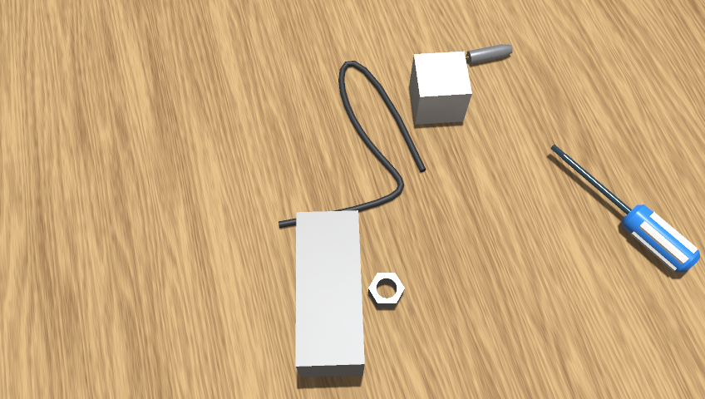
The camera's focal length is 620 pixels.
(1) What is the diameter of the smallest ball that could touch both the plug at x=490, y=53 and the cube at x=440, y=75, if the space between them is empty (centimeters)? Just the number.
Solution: 1
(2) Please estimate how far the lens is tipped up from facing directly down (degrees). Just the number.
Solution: 25
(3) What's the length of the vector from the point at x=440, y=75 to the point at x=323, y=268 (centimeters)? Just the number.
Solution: 16
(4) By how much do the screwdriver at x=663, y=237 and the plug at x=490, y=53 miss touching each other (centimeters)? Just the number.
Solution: 8
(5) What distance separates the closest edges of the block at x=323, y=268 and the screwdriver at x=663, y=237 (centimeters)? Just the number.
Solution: 14
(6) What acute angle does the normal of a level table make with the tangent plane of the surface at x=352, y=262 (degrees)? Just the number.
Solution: 90
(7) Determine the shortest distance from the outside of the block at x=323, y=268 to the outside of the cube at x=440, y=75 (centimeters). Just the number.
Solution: 9
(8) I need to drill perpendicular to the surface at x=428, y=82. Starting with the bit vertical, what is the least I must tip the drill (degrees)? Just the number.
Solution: 0
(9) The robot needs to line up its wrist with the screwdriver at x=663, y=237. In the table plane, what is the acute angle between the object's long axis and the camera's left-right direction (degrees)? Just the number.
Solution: 48
